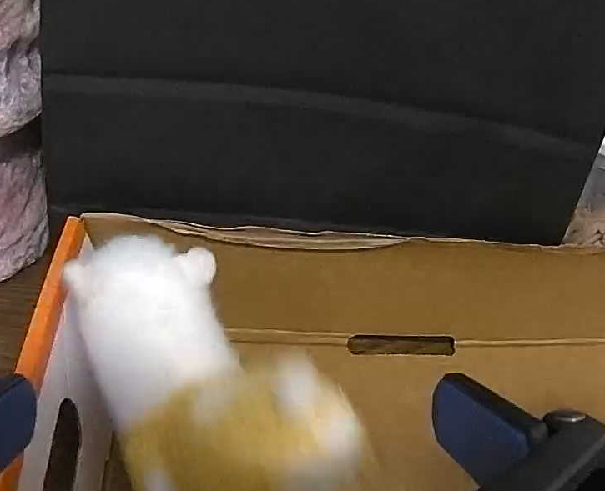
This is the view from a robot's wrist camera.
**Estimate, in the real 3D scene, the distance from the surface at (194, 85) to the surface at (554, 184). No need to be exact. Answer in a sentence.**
The segment joining the surface at (194, 85) and the surface at (554, 184) has a length of 0.17 m.

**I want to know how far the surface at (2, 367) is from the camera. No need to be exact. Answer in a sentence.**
The image puts the surface at (2, 367) at a depth of 0.27 m.

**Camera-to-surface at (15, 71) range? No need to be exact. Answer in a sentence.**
The estimated depth of the surface at (15, 71) from the camera is 0.25 m.

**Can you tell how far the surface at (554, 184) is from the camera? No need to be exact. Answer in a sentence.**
The surface at (554, 184) sits 0.28 m from the camera.

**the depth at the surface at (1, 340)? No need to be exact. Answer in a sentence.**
The distance from the camera to the surface at (1, 340) comes out to 0.28 m.

